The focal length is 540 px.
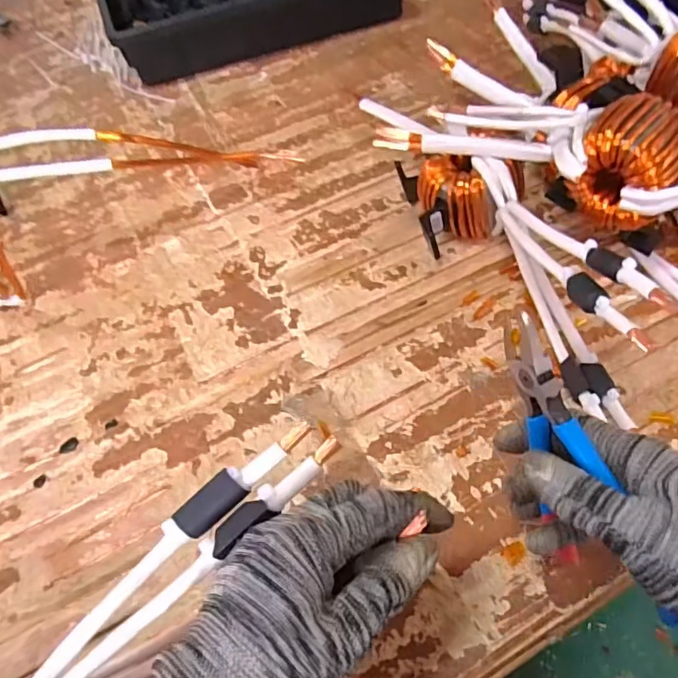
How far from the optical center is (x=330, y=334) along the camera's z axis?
0.439 m

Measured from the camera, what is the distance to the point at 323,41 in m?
0.761

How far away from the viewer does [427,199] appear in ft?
1.534

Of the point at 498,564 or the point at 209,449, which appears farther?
the point at 209,449

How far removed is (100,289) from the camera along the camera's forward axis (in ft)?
1.702

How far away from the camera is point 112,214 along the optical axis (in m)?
0.590

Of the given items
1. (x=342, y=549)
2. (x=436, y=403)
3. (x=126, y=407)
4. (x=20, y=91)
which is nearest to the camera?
(x=342, y=549)

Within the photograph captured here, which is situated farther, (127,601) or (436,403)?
(436,403)

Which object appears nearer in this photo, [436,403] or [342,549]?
[342,549]

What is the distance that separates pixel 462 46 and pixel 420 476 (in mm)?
584

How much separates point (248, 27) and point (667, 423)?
67.0cm

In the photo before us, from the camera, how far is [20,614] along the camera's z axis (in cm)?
33.6

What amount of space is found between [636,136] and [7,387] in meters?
0.498

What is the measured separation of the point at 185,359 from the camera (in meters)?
0.447

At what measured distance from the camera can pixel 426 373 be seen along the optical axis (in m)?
0.395

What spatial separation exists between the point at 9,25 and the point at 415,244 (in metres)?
0.760

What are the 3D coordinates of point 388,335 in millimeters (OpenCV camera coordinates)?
(42, 0, 429)

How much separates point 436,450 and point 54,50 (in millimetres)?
797

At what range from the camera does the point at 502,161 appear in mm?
433

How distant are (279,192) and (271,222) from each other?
47mm

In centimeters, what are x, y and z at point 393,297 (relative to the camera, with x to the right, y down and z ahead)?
(4.8, -3.1, 45.3)

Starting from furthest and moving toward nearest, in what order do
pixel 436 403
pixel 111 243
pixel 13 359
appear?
pixel 111 243 → pixel 13 359 → pixel 436 403

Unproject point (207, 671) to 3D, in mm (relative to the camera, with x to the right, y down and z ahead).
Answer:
(-45, 116, 180)
